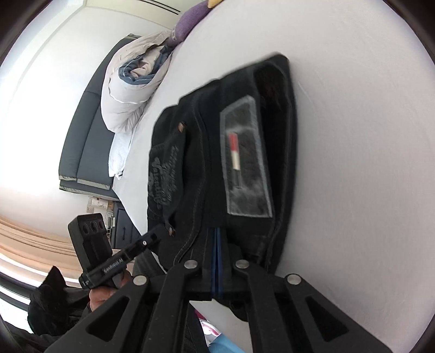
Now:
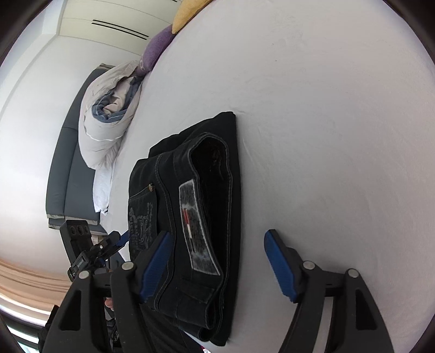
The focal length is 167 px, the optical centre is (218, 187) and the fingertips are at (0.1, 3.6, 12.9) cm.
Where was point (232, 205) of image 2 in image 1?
[290, 133]
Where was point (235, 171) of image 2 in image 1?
[293, 102]
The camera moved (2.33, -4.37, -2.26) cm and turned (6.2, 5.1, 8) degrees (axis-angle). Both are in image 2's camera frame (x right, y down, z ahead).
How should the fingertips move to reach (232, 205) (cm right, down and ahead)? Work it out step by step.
In image 1: (290, 133)
Lens distortion: too large to triangulate
Depth by eye ≈ 13.7 cm
Right of the camera = (x - centre x) · depth / focal length = (232 - 218) · 13.7 / 167 = 1.1 cm
Down from the camera = (y - centre y) · depth / focal length = (205 - 187) · 13.7 / 167 = 1.5 cm
From the fingertips = (right, down, depth) - fingertips = (1.1, 1.5, 13.7) - (0.1, 3.6, 12.9) = (1.0, -2.1, 0.8) cm
If I closed now, would that point be between the fingertips? no
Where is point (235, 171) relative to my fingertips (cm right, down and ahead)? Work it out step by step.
In image 1: (293, 102)
Lens distortion: too large to triangulate
Depth by eye ≈ 14.4 cm
Right of the camera = (x - centre x) · depth / focal length = (235 - 218) · 14.4 / 167 = 1.5 cm
Down from the camera = (y - centre y) · depth / focal length = (171 - 187) · 14.4 / 167 = -1.4 cm
From the fingertips = (right, down, depth) - fingertips = (1.5, -1.4, 14.4) - (0.1, 3.6, 12.9) = (1.4, -5.0, 1.5) cm
If I closed now, would that point be between the fingertips? no
